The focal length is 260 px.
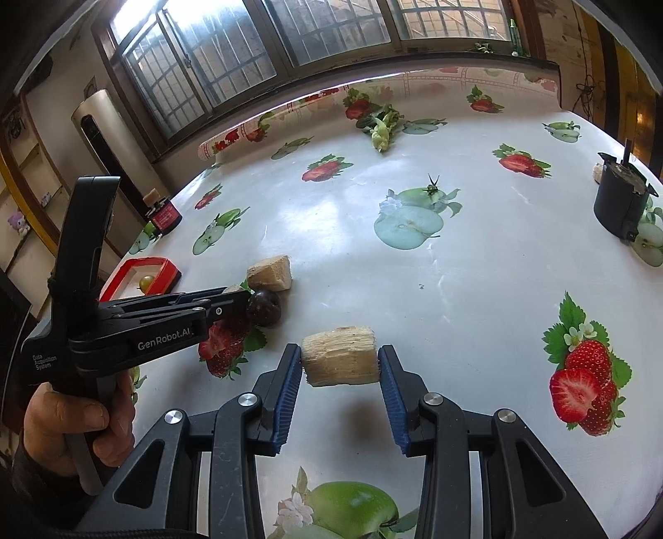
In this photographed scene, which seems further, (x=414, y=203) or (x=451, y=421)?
(x=414, y=203)

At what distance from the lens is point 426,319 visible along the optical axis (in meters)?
0.153

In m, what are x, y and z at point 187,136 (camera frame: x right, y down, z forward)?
(-1.092, -1.082, 1.376)

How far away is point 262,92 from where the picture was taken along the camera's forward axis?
1086 millimetres

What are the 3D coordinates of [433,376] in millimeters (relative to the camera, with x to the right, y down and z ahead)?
(53, 51, 129)

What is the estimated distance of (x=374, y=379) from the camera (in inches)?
4.47

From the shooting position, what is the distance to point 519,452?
5.0 centimetres

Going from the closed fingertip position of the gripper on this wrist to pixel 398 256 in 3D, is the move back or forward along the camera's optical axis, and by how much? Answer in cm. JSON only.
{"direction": "forward", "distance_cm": 6.3}

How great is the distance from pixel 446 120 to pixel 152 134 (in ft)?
7.369

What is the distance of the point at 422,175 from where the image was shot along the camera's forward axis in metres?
0.254

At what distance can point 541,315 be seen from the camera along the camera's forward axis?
0.124 m

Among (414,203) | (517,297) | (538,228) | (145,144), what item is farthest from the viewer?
(145,144)

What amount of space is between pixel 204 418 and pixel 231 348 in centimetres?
12.3

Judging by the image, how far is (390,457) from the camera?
0.109m

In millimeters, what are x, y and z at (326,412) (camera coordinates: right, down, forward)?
(-7, 74, 135)

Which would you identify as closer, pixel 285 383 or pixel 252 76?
pixel 285 383

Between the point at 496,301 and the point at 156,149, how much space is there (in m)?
2.393

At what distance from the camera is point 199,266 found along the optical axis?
0.932 feet

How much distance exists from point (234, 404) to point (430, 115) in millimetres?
518

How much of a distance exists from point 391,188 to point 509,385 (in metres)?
0.218

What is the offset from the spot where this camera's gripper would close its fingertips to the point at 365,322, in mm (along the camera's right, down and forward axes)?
(17, -12, 37)

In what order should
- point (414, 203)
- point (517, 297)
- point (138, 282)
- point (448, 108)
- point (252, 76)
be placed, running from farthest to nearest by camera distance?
point (252, 76) → point (448, 108) → point (138, 282) → point (414, 203) → point (517, 297)

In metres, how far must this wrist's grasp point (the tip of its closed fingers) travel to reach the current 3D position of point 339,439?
0.049

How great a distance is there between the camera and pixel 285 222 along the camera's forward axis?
27.4 cm

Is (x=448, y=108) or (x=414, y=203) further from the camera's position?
(x=448, y=108)

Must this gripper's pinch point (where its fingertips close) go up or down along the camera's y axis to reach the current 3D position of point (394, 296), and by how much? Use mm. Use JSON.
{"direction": "up", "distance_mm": 29}

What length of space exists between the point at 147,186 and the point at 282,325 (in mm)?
2078
